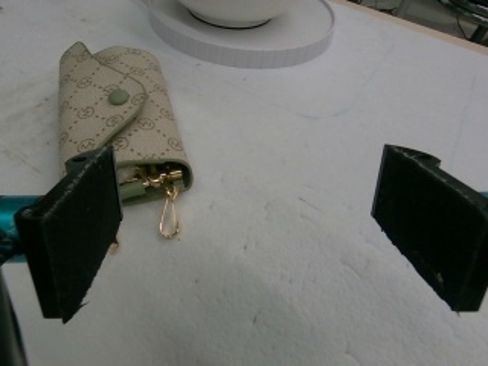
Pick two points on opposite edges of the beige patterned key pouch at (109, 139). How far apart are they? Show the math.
Real size ≈ 5.7 cm
Edges: (60, 139), (180, 139)
Apparent size = 180 - 60 = 120 px
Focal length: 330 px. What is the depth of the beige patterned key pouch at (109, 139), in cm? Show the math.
Distance = focal length * real size / apparent size = 330 * 5.7 / 120 = 15.7 cm
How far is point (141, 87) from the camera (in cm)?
17.1
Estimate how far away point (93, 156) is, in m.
0.093
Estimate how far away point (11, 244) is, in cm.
7.4
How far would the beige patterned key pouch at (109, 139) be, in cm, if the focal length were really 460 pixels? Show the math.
Distance = focal length * real size / apparent size = 460 * 5.7 / 120 = 21.9 cm
